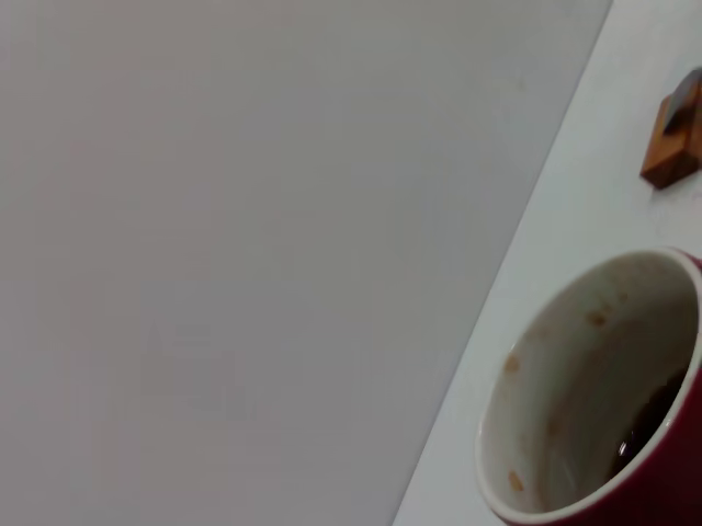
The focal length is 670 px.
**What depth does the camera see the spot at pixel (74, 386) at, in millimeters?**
385 millimeters

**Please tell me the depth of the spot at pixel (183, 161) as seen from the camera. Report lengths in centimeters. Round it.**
42 centimeters

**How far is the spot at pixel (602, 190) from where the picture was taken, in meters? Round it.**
0.41 meters

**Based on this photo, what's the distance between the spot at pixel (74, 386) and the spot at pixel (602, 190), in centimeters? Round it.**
33 centimeters

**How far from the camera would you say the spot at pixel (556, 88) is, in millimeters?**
525 millimeters

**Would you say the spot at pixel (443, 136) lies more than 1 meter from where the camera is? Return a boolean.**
false

